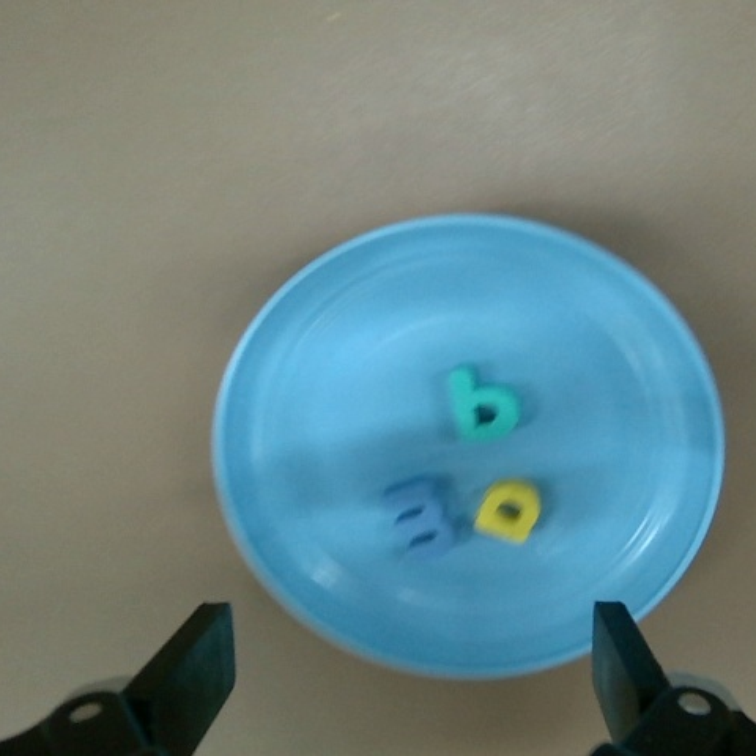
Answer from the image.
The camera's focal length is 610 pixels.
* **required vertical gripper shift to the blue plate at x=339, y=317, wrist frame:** up 8.2 cm
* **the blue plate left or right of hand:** left
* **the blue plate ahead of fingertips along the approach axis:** 7.8 cm
